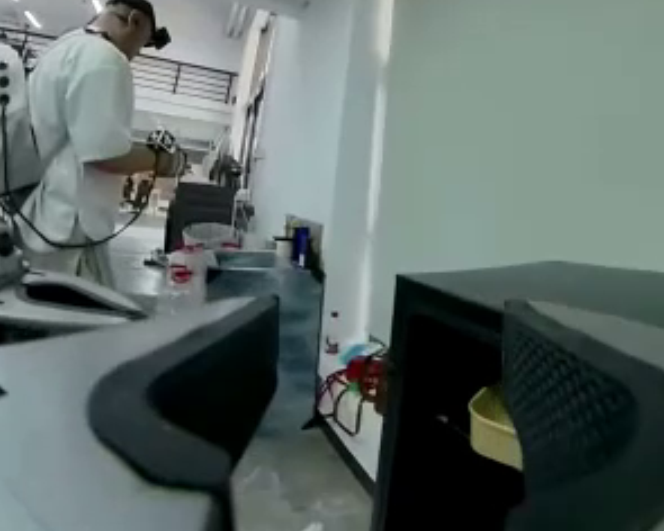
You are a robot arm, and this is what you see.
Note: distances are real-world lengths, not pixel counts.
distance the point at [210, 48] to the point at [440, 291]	718.9 cm
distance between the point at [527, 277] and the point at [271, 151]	274.6 cm
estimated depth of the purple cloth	not found
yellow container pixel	[489, 426]
